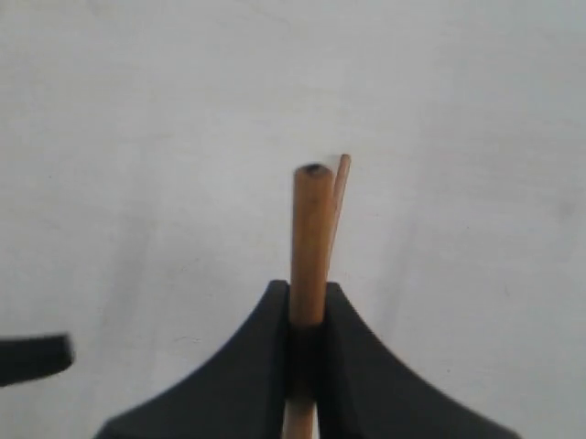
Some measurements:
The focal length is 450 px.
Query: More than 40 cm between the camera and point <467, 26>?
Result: No
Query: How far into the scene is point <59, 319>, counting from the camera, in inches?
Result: ~11.1 in
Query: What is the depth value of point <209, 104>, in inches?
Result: ~11.4 in
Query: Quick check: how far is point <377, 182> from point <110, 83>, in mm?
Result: ~184 mm
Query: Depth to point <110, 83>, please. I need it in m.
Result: ~0.297 m
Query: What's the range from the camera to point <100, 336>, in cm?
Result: ~28.0 cm
